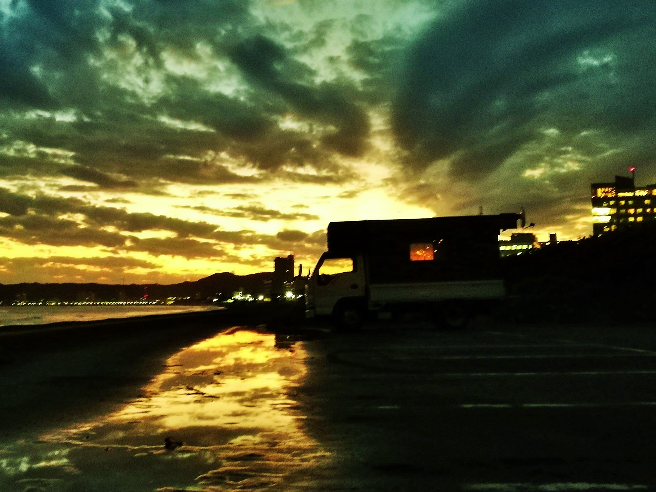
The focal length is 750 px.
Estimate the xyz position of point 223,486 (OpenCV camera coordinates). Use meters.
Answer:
(-0.78, 1.79, 5.58)

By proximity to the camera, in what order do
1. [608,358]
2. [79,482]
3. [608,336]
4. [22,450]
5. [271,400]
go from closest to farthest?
[79,482] → [22,450] → [271,400] → [608,358] → [608,336]

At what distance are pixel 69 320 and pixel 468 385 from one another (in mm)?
51811

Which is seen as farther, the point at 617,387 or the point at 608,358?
the point at 608,358

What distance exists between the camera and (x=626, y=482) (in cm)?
575

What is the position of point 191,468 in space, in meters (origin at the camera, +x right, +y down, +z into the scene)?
(-1.15, 1.85, 6.21)

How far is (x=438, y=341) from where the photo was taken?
71.6 feet

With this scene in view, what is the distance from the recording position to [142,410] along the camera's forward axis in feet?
31.4

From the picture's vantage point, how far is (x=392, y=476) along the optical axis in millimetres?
5873

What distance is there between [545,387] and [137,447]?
21.9ft

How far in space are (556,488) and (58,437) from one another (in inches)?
192

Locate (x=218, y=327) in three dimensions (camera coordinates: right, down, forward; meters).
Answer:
(-5.33, 3.95, 36.01)

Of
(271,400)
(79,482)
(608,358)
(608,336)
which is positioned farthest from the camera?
(608,336)

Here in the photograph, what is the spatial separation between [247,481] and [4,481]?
190cm

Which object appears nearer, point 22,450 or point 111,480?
point 111,480

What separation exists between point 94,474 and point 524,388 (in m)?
7.22

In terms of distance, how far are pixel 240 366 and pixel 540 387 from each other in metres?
6.55

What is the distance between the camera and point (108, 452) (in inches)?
269

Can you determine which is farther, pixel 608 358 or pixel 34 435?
pixel 608 358

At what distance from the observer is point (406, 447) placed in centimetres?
704

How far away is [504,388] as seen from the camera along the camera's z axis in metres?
11.5

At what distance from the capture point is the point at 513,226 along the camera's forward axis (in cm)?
2773

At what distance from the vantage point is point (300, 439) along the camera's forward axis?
7.46 metres
